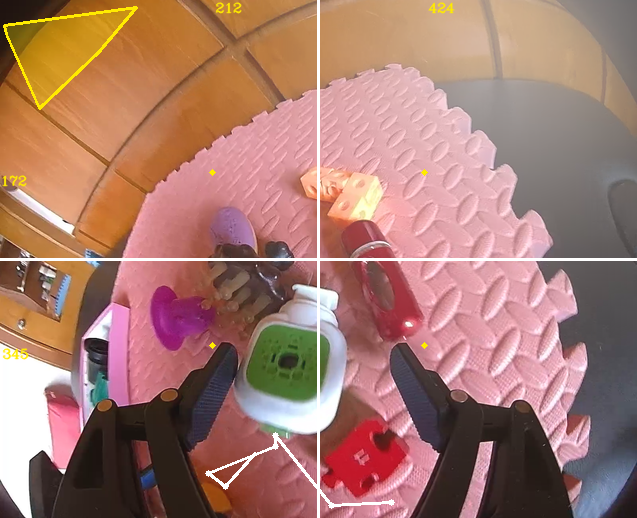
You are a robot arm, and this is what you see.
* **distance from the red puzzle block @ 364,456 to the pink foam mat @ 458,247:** 129 mm
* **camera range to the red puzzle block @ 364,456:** 96 mm
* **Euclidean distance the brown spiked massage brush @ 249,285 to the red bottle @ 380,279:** 70 mm
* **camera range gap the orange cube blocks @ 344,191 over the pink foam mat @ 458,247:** 28 mm
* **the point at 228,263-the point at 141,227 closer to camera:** the point at 228,263
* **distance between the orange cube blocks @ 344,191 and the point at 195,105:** 347 mm
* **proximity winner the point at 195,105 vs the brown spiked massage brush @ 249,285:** the brown spiked massage brush @ 249,285
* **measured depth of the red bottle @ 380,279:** 123 mm
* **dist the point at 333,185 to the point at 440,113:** 145 mm
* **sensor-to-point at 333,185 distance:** 166 mm
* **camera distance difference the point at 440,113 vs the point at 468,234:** 45 mm
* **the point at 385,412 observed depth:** 115 mm
